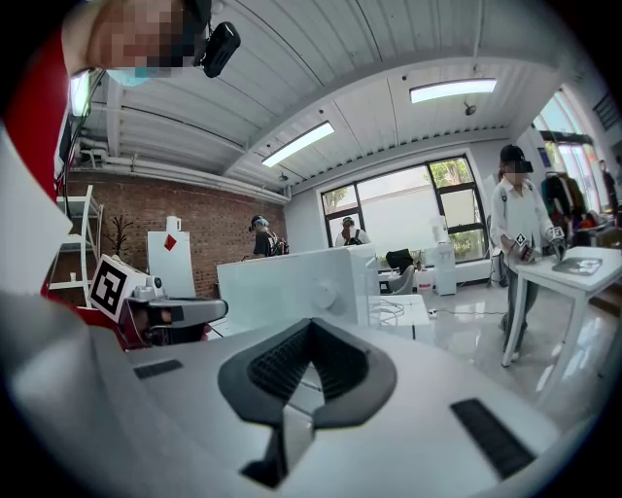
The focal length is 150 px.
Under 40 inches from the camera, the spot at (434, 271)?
No
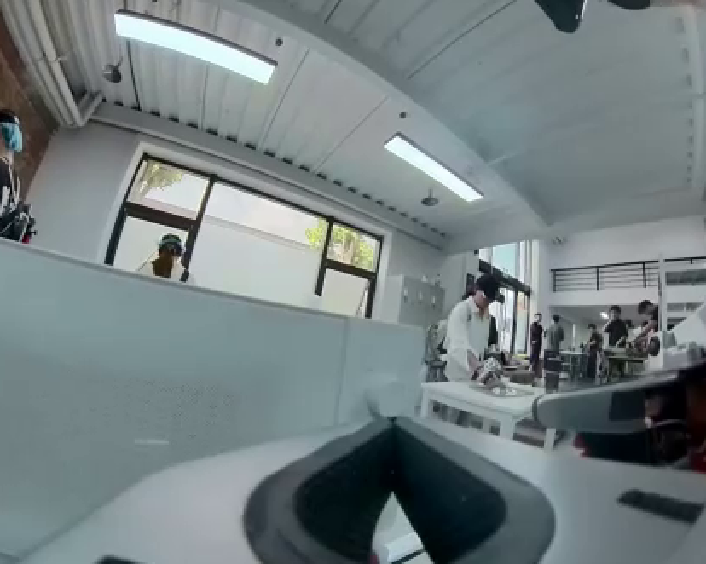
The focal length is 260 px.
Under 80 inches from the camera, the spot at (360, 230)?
No
